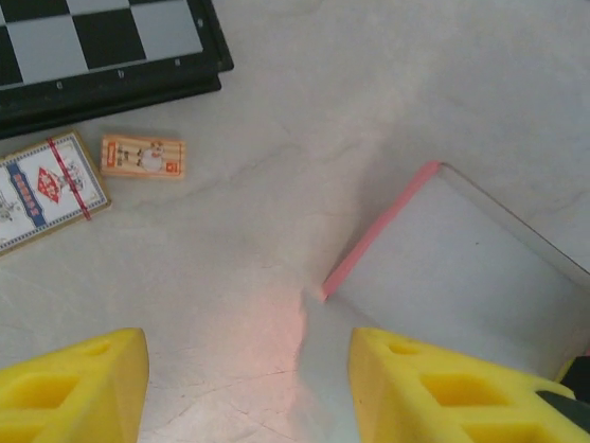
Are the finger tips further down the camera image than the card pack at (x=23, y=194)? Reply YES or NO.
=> YES.
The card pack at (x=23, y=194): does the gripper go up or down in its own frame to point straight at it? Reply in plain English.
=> For pointing at the card pack at (x=23, y=194), the required vertical shift in the tool frame is down.
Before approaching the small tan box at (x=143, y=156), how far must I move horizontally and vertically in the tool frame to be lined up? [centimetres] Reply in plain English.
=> The alignment correction needed for the small tan box at (x=143, y=156) in the end effector's frame is 7.3 cm left and 3.5 cm down.
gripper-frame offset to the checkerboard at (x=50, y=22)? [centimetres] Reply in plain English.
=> The TCP reaches the checkerboard at (x=50, y=22) after a tool-frame translation of 12.7 cm left, 5.4 cm up and 22.2 cm forward.
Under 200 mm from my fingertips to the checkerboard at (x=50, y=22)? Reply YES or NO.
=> NO
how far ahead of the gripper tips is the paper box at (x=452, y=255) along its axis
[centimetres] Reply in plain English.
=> The approach depth from the fingertips to the paper box at (x=452, y=255) is about 25.0 cm.
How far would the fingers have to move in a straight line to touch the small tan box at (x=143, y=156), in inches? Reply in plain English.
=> Straight-line range from the fingertips to the small tan box at (x=143, y=156): 8.9 in.
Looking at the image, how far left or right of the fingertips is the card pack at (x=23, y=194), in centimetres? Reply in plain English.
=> In the left-right direction, the card pack at (x=23, y=194) is displaced from the claw by 14.3 cm left.
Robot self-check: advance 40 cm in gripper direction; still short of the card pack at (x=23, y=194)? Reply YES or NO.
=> NO
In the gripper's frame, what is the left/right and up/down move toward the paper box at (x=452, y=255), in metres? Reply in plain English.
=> To center the paper box at (x=452, y=255) on the tool axis, the gripper moves 0.192 m right and 0.147 m down.
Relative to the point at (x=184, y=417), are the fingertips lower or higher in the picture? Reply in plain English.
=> In the picture, the fingertips appear higher than the point at (x=184, y=417).
